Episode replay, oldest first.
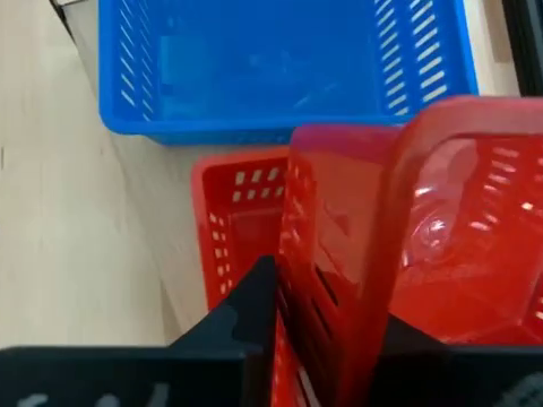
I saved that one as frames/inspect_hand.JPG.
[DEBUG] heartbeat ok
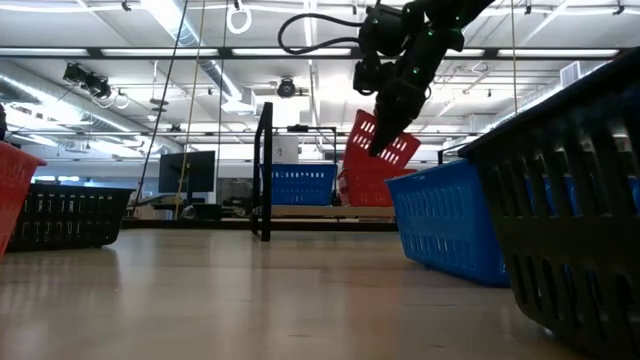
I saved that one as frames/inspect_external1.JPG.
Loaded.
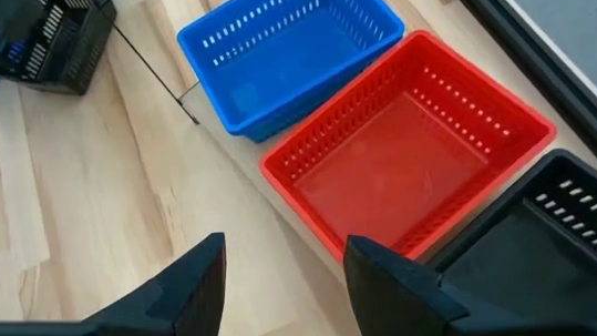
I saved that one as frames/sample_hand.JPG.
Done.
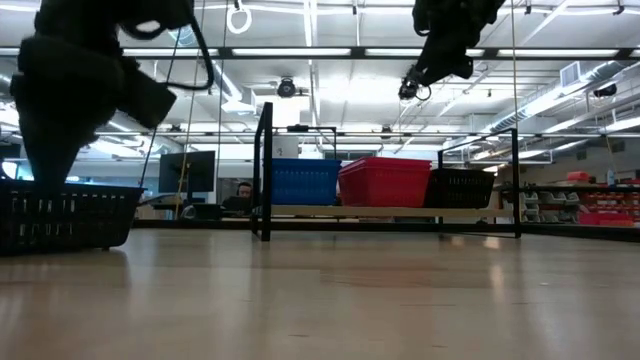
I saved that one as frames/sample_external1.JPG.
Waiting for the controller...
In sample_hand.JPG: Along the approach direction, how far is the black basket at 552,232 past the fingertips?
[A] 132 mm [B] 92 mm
[A] 132 mm
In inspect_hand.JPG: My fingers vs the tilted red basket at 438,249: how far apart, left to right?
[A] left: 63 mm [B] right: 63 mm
[B] right: 63 mm
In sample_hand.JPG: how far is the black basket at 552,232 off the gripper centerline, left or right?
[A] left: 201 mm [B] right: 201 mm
[B] right: 201 mm
